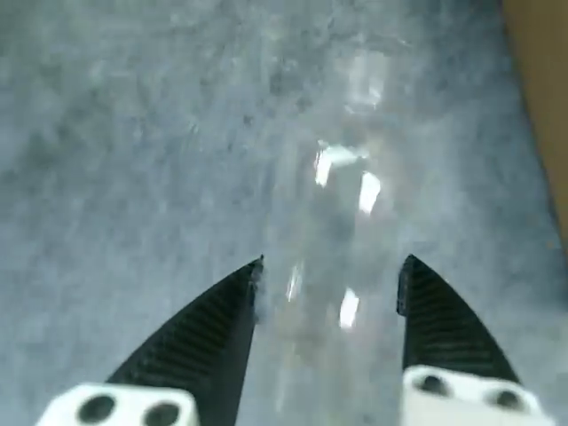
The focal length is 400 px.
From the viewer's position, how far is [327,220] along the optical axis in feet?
0.485

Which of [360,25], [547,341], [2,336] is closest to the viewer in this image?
[360,25]

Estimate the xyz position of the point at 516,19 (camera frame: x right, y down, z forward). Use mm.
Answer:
(64, -54, 111)

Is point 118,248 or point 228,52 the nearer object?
point 228,52

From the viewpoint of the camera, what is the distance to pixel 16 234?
16.0cm

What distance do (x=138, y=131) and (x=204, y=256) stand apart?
52 millimetres

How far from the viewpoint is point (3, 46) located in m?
0.142

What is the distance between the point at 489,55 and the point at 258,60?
75 mm

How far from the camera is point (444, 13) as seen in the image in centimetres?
12.8

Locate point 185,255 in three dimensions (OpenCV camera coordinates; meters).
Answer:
(-0.038, 0.017, 0.156)

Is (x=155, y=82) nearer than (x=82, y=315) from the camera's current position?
Yes

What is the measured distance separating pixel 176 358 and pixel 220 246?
2.71 inches

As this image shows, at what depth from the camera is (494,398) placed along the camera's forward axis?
7.5 centimetres

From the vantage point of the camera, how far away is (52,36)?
14.0cm

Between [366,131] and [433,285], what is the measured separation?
0.056 meters

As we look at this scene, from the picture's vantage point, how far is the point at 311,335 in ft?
0.526

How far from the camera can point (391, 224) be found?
0.146m

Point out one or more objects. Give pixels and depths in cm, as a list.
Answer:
- bottle (342, 221): 14.7 cm
